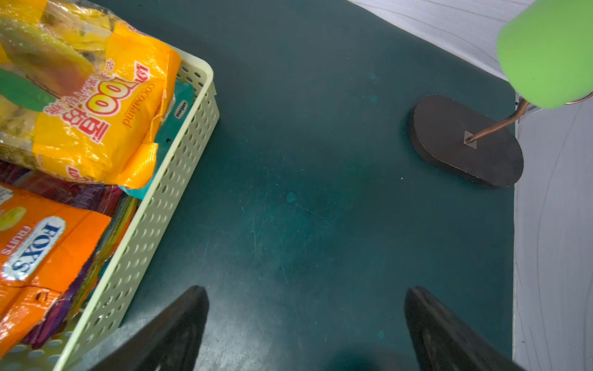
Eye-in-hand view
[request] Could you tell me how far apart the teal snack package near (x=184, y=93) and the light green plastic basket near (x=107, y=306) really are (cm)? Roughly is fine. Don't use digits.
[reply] Twenty-two centimetres.
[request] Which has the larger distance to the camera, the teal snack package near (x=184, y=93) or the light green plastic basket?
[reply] The teal snack package.
